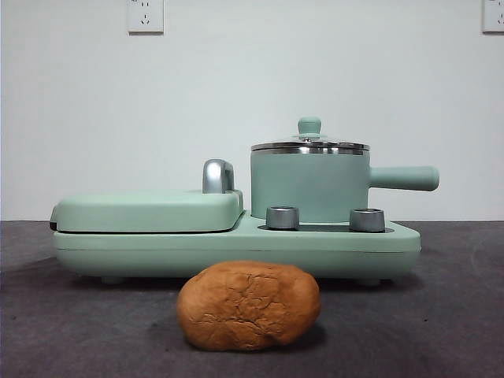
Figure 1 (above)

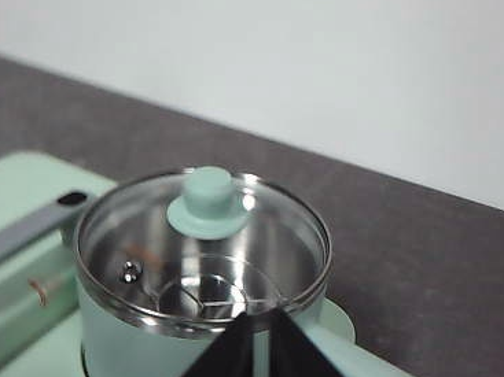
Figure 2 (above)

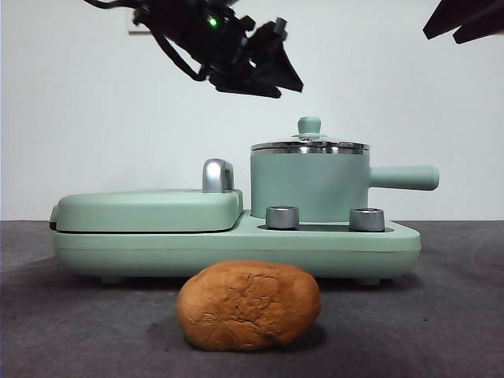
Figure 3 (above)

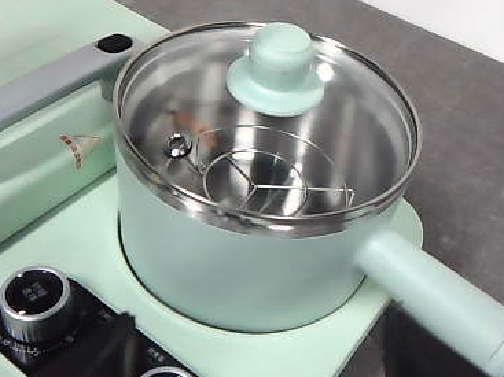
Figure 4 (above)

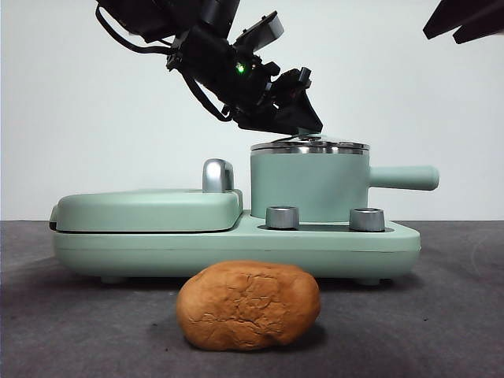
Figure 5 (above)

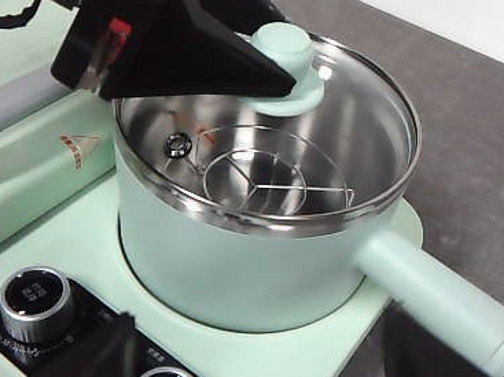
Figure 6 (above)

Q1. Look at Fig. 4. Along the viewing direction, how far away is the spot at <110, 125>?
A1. About 0.383 m from the camera.

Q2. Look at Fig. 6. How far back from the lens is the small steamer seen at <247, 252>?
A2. Somewhere near 0.278 m.

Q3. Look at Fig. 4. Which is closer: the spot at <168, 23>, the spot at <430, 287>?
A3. The nearer one is the spot at <430, 287>.

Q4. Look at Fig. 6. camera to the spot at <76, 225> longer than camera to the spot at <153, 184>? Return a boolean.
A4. True

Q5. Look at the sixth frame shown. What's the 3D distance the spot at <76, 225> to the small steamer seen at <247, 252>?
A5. 0.133 m

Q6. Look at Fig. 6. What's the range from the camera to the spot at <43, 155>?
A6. Estimated at 0.353 m.

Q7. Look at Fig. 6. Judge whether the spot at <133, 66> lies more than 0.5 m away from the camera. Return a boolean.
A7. False

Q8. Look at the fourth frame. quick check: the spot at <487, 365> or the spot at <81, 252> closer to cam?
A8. Looks like the spot at <487, 365>.

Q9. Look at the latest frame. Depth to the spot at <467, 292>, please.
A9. Estimated at 0.280 m.

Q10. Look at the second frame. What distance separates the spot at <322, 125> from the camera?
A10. Its depth is about 0.800 m.

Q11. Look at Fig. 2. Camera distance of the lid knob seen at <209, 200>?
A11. The camera is 0.357 m from the lid knob seen at <209, 200>.

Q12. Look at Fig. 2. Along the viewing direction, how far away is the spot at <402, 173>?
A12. Roughly 0.771 m from the viewpoint.

